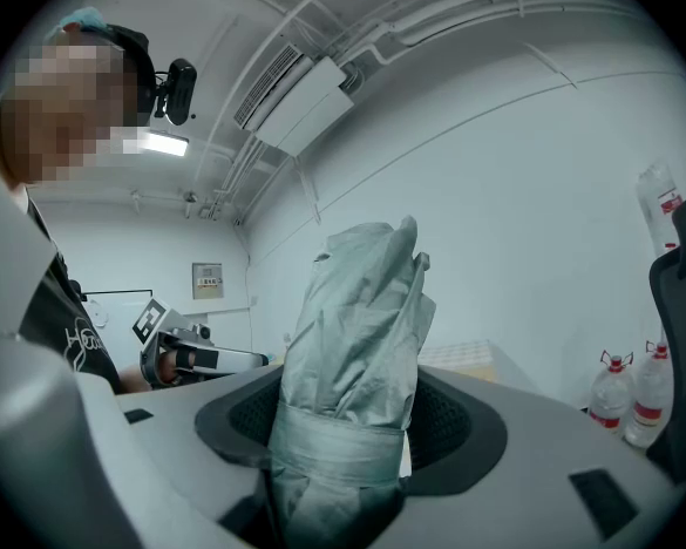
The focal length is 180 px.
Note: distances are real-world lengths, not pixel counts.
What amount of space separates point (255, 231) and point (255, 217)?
0.25 m

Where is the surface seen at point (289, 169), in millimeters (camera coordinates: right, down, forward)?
(-712, -1387, 2099)

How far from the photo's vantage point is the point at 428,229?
1100mm

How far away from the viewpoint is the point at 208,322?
2.15 meters

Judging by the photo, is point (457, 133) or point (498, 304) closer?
point (498, 304)

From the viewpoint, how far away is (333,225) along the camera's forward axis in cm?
163.8

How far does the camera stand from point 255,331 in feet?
8.76

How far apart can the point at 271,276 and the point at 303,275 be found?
0.69 meters

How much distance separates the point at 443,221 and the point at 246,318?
2901mm

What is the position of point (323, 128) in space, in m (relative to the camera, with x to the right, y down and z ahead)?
(-0.202, -1.458, 1.478)

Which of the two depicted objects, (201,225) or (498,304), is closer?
(498,304)

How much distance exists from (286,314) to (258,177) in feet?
6.45

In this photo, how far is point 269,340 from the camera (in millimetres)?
2380

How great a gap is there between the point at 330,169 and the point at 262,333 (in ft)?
7.99

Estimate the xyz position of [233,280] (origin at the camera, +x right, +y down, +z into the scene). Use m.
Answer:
(-1.758, 0.096, 2.597)

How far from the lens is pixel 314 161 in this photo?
1846mm

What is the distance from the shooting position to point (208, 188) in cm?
201.3

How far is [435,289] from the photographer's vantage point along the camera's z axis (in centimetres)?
106.3

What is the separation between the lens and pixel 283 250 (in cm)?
215.5

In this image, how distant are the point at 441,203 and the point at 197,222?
327.3 centimetres

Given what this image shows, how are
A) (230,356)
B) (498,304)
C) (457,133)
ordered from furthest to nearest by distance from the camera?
1. (457,133)
2. (498,304)
3. (230,356)

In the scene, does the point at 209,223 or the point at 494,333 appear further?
the point at 209,223

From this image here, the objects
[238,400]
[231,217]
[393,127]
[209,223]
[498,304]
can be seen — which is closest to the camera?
[238,400]
